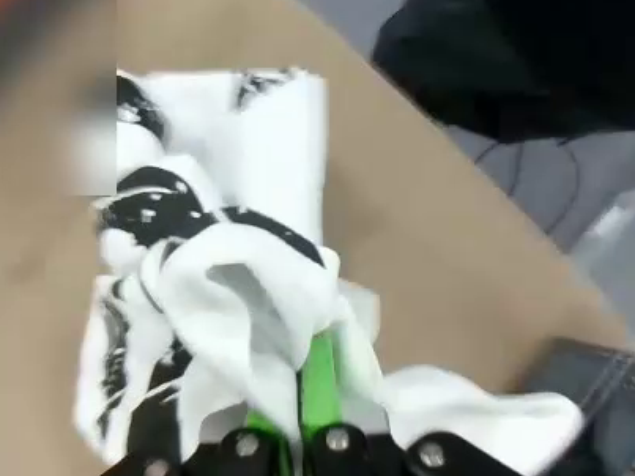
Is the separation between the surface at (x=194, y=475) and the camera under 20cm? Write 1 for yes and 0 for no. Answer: 1
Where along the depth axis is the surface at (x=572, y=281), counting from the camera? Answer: Somewhere near 53.0cm.
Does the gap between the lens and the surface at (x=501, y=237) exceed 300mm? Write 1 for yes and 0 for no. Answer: 1
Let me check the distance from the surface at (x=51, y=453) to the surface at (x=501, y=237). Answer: Close to 47.0cm.
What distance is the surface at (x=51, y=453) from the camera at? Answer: It's 47.2cm away.
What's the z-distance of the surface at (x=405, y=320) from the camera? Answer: Roughly 50.9cm from the viewpoint.
